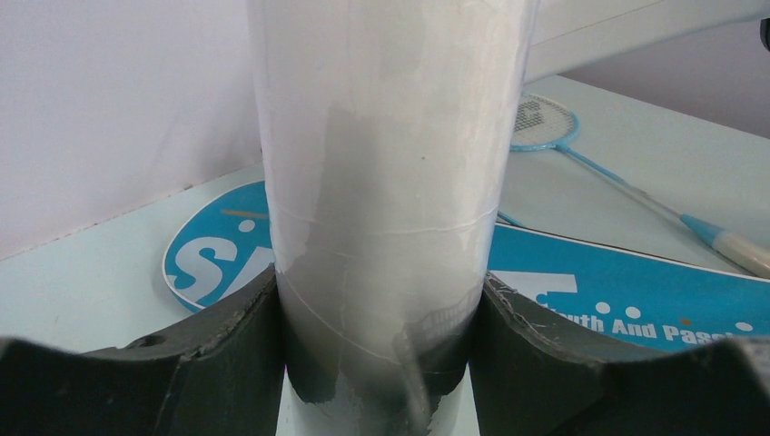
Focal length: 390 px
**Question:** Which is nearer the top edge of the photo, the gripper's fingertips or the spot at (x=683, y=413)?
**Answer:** The gripper's fingertips.

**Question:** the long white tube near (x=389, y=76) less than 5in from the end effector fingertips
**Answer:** Yes.

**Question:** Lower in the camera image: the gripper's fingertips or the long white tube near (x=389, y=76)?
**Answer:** The gripper's fingertips.

